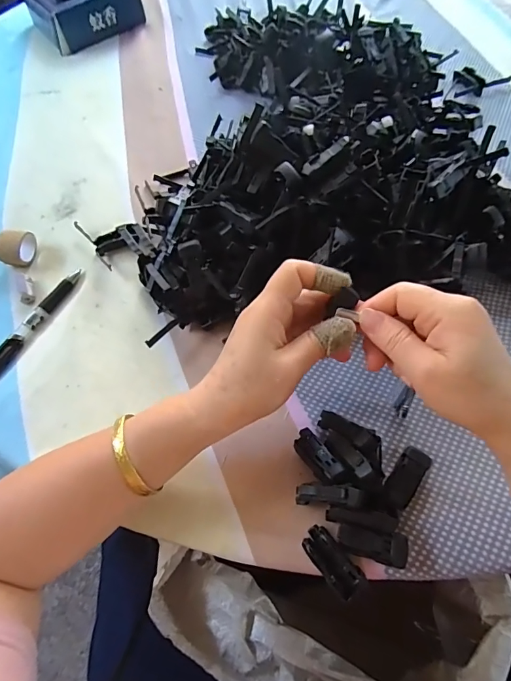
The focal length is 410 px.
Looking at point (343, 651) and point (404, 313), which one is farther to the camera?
point (343, 651)

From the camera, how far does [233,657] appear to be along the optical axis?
17.45 inches

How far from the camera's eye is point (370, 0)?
2.365 feet

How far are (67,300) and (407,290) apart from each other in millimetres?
316

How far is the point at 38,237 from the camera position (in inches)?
17.50

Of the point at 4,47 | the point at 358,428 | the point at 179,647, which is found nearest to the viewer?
the point at 358,428

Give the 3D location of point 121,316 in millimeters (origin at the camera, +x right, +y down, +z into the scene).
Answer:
(-129, -22, 393)

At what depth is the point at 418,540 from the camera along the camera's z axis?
0.941ft

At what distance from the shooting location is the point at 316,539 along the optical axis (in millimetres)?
277

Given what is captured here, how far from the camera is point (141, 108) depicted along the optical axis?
22.56 inches

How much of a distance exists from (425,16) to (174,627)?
0.934 meters

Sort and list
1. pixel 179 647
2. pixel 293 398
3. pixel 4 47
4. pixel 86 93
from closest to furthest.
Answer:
pixel 293 398
pixel 179 647
pixel 86 93
pixel 4 47

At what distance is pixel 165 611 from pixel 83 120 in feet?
2.060

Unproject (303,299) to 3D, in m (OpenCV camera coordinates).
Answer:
(0.032, -0.027, 0.280)

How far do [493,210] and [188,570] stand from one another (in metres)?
0.495

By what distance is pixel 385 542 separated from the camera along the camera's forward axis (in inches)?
10.82

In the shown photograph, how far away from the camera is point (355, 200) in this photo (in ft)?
1.225

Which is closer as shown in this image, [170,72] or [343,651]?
[343,651]

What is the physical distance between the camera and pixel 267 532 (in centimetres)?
29.3

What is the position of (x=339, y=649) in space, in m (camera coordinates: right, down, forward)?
(0.114, 0.418, 0.539)

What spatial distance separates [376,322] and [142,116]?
47.6 centimetres

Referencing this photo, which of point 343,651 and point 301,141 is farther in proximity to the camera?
point 343,651

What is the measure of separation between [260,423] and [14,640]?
0.208 m
